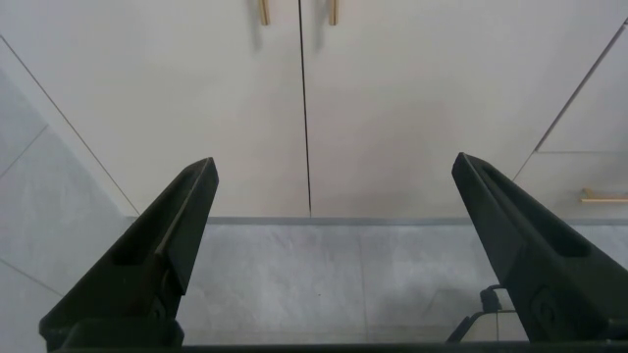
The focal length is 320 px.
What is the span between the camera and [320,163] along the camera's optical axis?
55.1cm

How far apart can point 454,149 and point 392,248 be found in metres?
0.320

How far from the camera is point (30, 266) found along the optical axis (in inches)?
20.05

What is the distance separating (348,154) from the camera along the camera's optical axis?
53.6cm

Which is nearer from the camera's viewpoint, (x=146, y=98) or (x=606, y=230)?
(x=146, y=98)

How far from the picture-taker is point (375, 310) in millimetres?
669

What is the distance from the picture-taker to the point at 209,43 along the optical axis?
389mm

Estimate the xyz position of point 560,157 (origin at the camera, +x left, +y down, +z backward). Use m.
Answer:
(-0.428, -0.037, -0.540)

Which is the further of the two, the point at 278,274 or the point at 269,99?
the point at 278,274

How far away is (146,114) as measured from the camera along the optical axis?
0.475 m

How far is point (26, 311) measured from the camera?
0.506 metres

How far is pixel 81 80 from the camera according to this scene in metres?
0.434

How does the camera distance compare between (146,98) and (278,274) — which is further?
(278,274)

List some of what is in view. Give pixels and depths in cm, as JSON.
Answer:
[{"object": "cupboard doors", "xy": [393, 108], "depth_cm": 46.2}]

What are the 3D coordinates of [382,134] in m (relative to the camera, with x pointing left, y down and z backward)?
(-0.110, -0.070, -0.501)

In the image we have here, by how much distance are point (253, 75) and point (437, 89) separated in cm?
25.1

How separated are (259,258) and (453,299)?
43.8 centimetres

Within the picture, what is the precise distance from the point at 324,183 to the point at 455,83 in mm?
277
